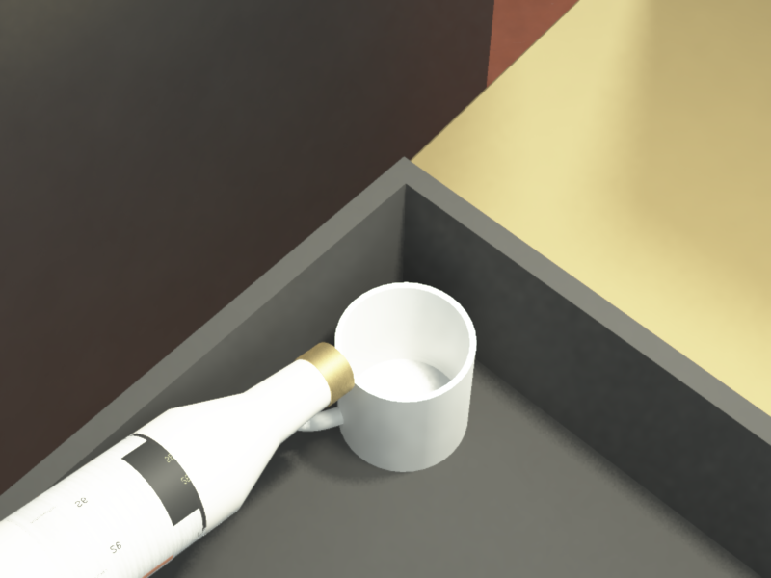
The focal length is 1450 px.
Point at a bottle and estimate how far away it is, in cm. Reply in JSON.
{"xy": [168, 479], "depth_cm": 67.0}
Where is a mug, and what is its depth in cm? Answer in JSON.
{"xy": [404, 362], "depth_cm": 86.1}
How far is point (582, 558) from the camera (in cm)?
79.5
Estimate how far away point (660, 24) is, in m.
1.030
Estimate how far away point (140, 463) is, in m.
0.671
